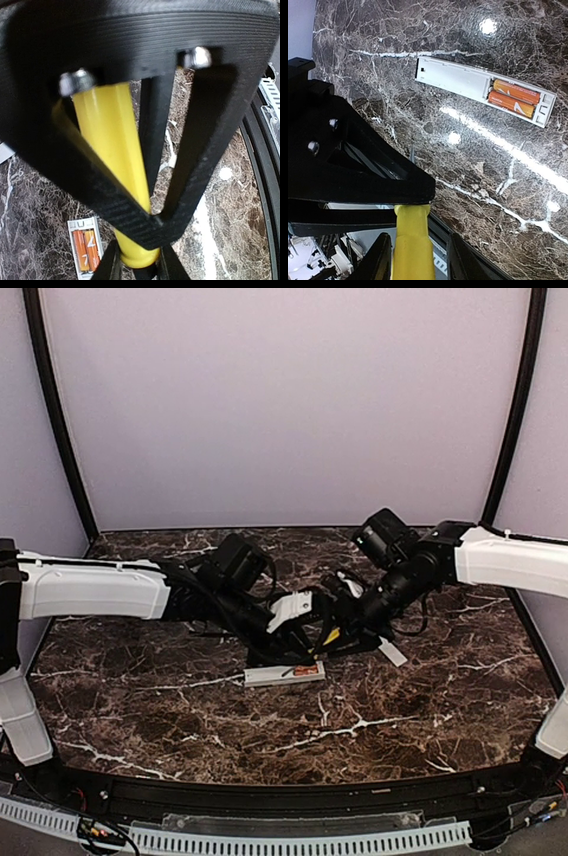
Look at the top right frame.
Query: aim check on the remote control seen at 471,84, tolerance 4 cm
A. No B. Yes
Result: A
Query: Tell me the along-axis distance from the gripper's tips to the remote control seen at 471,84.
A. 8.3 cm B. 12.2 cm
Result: B
